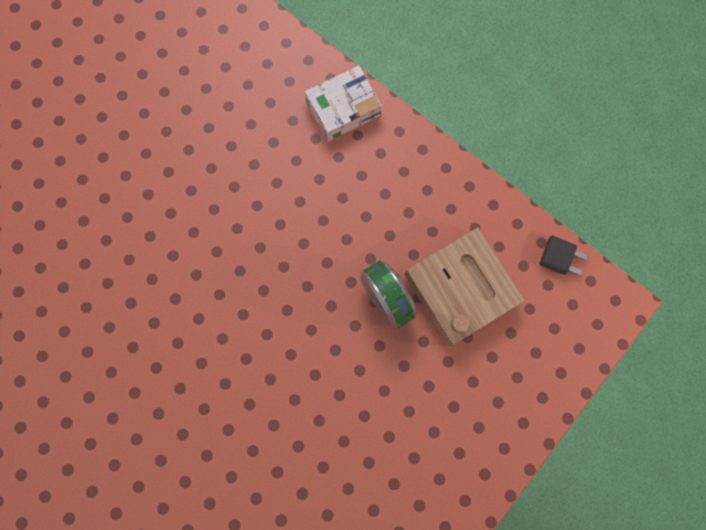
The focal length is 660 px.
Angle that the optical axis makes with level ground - 80 degrees
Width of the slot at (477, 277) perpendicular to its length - 0.7 inches
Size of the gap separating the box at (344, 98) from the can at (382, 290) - 7.3 inches
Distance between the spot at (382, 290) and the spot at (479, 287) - 5.5 inches
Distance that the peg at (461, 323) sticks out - 0.8 inches
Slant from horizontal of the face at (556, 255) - 0 degrees
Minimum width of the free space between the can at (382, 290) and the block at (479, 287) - 0.8 inches
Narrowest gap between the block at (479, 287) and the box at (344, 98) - 8.0 inches
